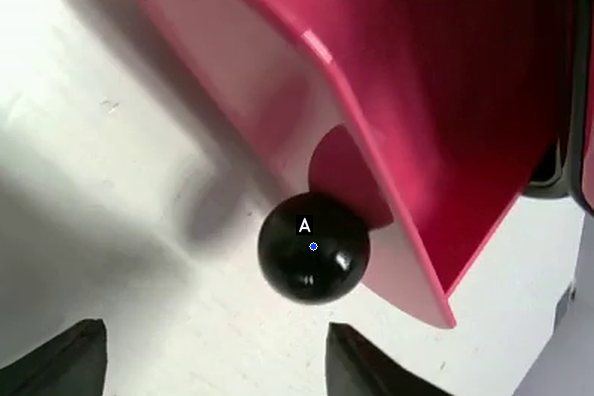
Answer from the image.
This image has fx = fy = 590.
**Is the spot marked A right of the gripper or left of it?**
right

